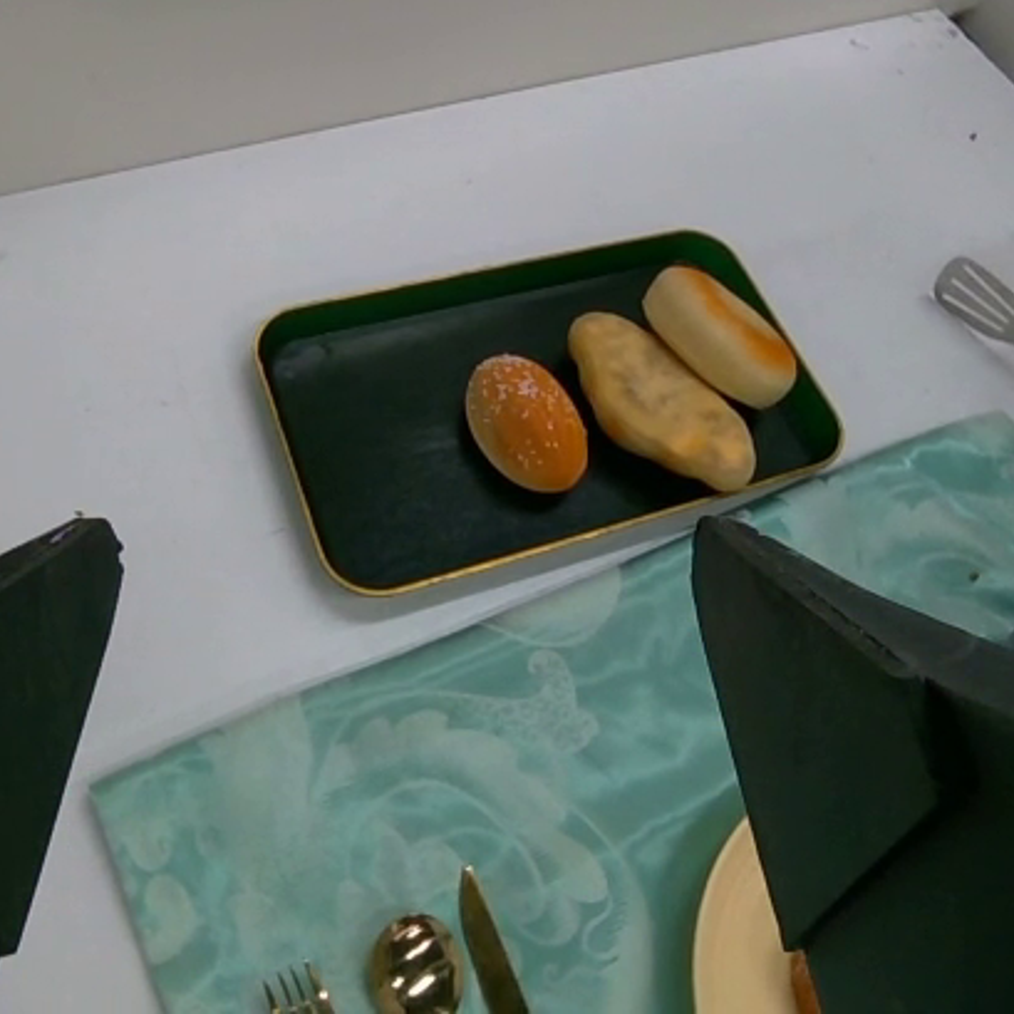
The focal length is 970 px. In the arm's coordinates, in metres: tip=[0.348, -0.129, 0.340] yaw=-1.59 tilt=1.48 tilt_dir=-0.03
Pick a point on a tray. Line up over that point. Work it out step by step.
Tray: at (410, 507)
Spot straight below the gripper: (332, 884)
Error right in the image ≈ 0.031 m
Error up in the image ≈ 0.184 m
Image right, in the arm's axes = (cos(yaw), sin(yaw)) = (cos(-1.59), sin(-1.59)) = (-0.019, -1.000)
Image up, in the arm's axes = (-sin(yaw), cos(yaw)) = (1.000, -0.019)
Move = error right · image right + error up · image up = 0.031 · (-0.019, -1.000) + 0.184 · (1.000, -0.019) = (0.183, -0.034) m
Target = tip + move = (0.348, -0.129) + (0.183, -0.034) = (0.531, -0.163) m
Distance to move = √(0.183² + (-0.034)²) = 0.186 m
Lined up to begin with (within 0.02 m)? 0.186 ≥ 0.02, so no
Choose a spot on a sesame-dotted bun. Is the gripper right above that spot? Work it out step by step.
Sesame-dotted bun: at (524, 420)
Spot straight below the gripper: (332, 884)
Error right in the image ≈ 0.088 m
Error up in the image ≈ 0.219 m
Image right, in the arm's axes = (cos(yaw), sin(yaw)) = (cos(-1.59), sin(-1.59)) = (-0.019, -1.000)
Image up, in the arm's axes = (-sin(yaw), cos(yaw)) = (1.000, -0.019)
Move = error right · image right + error up · image up = 0.088 · (-0.019, -1.000) + 0.219 · (1.000, -0.019) = (0.217, -0.092) m
Target = tip + move = (0.348, -0.129) + (0.217, -0.092) = (0.565, -0.221) m
Distance to move = √(0.217² + (-0.092)²) = 0.236 m
Lined up (within 0.02 m)? 0.236 ≥ 0.02, so no
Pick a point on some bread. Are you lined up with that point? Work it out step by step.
Bread: at (712, 330)
Spot straight below the gripper: (332, 884)
Error right in the image ≈ 0.190 m
Error up in the image ≈ 0.267 m
Image right, in the arm's axes = (cos(yaw), sin(yaw)) = (cos(-1.59), sin(-1.59)) = (-0.019, -1.000)
Image up, in the arm's axes = (-sin(yaw), cos(yaw)) = (1.000, -0.019)
Move = error right · image right + error up · image up = 0.190 · (-0.019, -1.000) + 0.267 · (1.000, -0.019) = (0.263, -0.195) m
Target = tip + move = (0.348, -0.129) + (0.263, -0.195) = (0.611, -0.324) m
Distance to move = √(0.263² + (-0.195)²) = 0.327 m
Lined up (within 0.02 m)? 0.327 ≥ 0.02, so no
